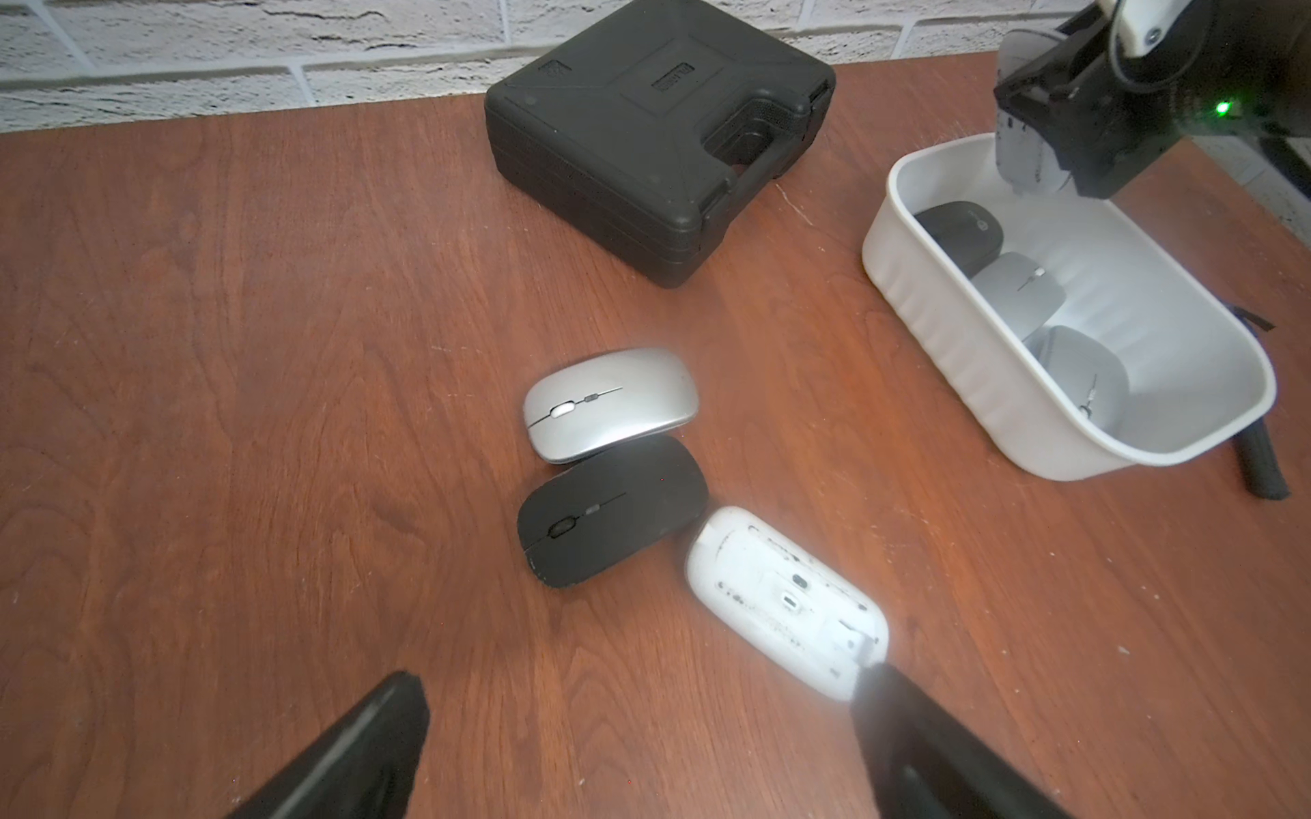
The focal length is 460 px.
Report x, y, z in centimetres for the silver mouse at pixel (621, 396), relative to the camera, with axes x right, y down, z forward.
(-1.5, -1.3, 28.2)

